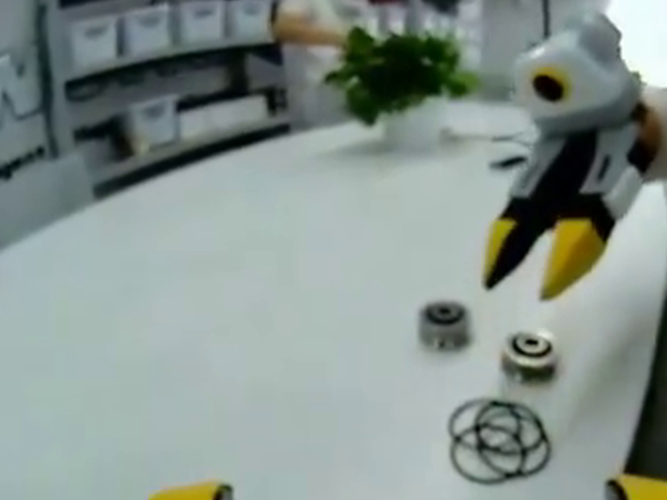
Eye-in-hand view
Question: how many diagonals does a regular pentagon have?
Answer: a regular pentagon has five diagonals.

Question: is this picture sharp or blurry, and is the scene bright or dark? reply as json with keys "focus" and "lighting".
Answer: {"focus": "blurry", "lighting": "bright"}

Question: How far off is the point at (x=173, y=18) from whoever took this picture?
Answer: 1.99 metres

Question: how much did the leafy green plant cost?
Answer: can't tell from the photo

Question: Quick one: depth of the point at (x=450, y=334)?
Answer: 0.30 metres

Question: Along the viewing direction, how far away is the potted plant located at (x=402, y=74)?
Answer: 0.86 metres

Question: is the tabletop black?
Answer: no, the tabletop is white.

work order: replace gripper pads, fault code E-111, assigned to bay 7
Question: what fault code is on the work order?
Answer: E-111

